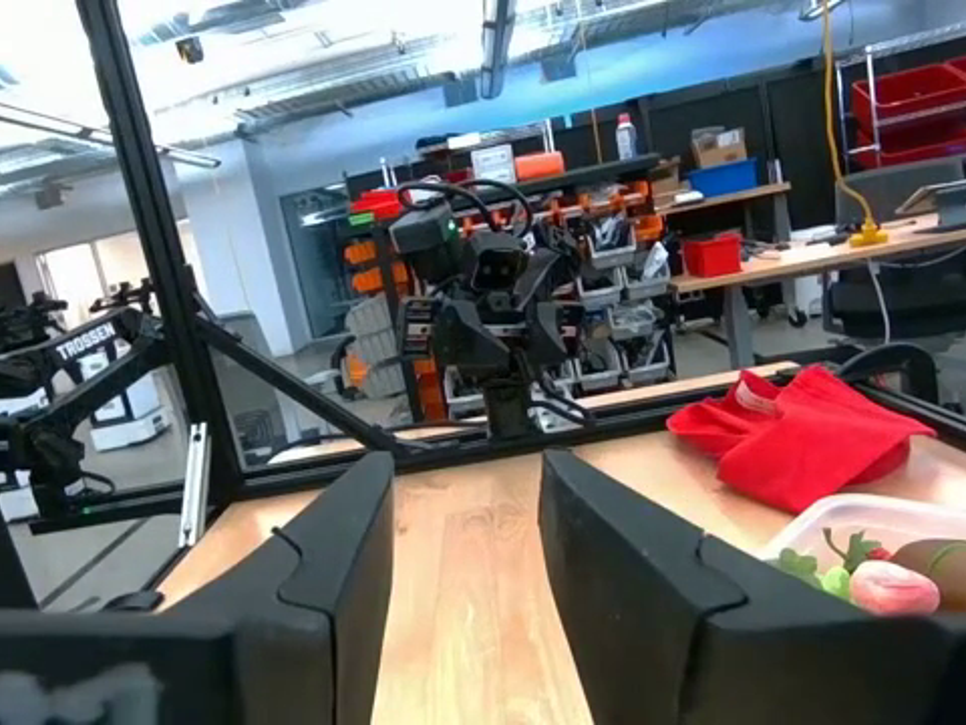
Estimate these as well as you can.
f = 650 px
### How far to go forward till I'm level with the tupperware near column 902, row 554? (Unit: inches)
The tupperware near column 902, row 554 is 7.8 inches ahead.

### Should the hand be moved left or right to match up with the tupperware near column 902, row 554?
Right, no doubt.

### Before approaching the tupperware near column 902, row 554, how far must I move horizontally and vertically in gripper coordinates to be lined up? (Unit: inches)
Shift 10.4 inches right and 6.5 inches down.

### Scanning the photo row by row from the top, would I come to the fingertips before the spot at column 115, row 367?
No.

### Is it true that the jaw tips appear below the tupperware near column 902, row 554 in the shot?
No.

